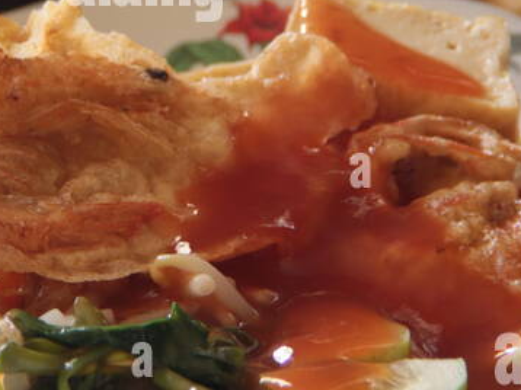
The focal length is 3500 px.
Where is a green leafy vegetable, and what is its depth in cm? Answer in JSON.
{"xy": [124, 377], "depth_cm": 65.2}
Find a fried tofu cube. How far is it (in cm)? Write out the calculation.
Position in the image: (416, 54)
Endpoints: (296, 0), (518, 101)
Apparent size = sqrt((518 - 296)**2 + (101 - 0)**2) = 244 px
Real size ~ 5.1 cm
Distance from the camera = focal length * real size / apparent size = 3500 * 5.1 / 244 = 73.2 cm
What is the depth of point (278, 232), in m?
0.68
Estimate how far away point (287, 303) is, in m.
0.68
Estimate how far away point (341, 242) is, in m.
0.69
